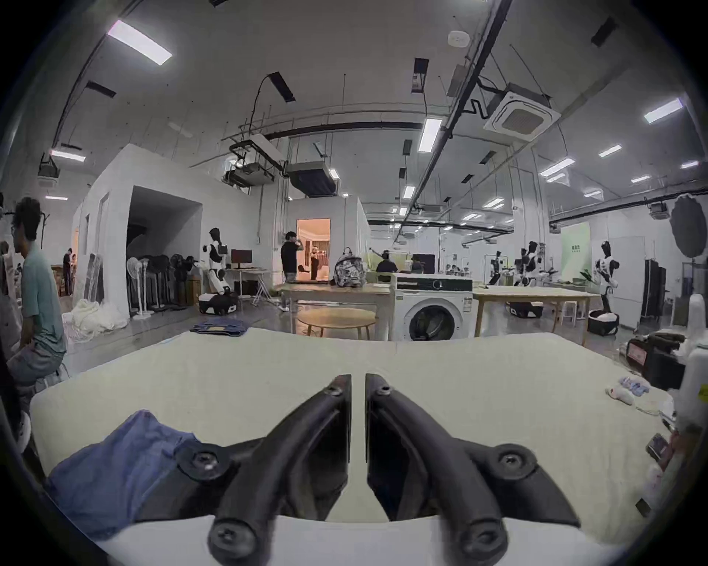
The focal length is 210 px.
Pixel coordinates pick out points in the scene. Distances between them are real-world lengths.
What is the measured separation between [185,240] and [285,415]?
17.628ft

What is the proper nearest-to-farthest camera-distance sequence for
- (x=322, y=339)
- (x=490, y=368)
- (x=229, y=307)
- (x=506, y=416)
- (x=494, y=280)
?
(x=506, y=416), (x=490, y=368), (x=322, y=339), (x=229, y=307), (x=494, y=280)

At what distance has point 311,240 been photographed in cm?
675.9

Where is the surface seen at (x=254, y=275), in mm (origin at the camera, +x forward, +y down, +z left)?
(5376, -217, 2733)

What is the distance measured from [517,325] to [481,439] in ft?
12.905

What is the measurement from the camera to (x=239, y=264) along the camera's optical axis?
16.337ft

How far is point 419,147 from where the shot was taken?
11.907ft

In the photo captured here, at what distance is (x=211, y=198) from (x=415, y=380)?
558.8 cm

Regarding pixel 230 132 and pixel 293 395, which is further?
pixel 230 132

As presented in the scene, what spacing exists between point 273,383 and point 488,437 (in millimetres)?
567

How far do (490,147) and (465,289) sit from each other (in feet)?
23.328

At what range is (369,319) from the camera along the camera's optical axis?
5.858 feet

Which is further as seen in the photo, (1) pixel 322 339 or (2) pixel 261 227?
(2) pixel 261 227

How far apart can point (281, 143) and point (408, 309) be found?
20.208 feet

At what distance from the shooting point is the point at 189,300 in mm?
3616

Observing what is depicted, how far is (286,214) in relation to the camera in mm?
6278

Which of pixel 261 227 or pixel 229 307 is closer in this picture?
pixel 229 307

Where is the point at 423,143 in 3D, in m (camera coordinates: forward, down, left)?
(3.449, -2.792, -1.373)

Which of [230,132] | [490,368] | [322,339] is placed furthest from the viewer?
[230,132]

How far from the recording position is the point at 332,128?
3378 millimetres

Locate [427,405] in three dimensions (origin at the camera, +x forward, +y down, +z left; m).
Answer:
(0.464, 0.316, -0.190)

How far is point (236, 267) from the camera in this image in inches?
196.98

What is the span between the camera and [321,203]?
626.8cm
